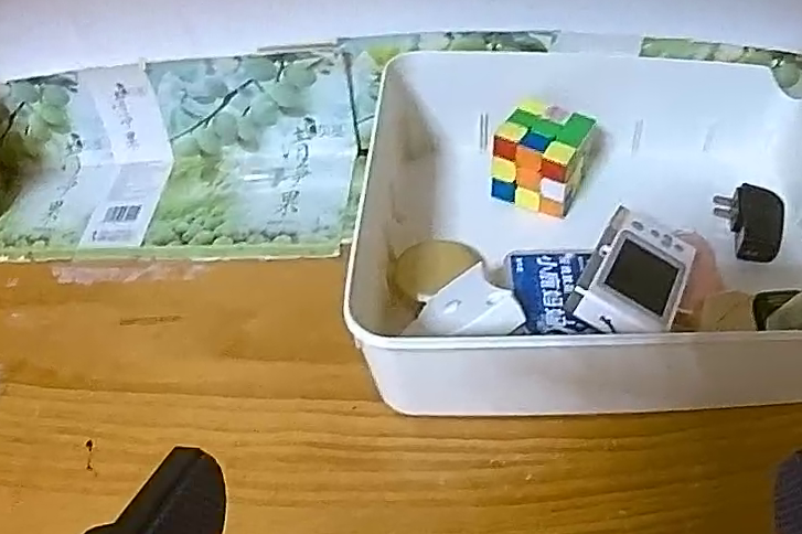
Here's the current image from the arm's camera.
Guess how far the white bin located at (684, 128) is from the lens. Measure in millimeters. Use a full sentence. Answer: Measured from the camera, the white bin located at (684, 128) is 504 millimeters away.
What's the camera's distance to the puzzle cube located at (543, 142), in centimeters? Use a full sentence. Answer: Measured from the camera, the puzzle cube located at (543, 142) is 44.1 centimeters away.
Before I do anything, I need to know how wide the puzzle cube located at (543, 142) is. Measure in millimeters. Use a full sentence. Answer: The physical width of the puzzle cube located at (543, 142) comes out to 62 millimeters.
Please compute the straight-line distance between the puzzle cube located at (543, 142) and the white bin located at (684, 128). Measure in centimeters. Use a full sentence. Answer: The direct distance between the puzzle cube located at (543, 142) and the white bin located at (684, 128) works out to 13.3 centimeters.
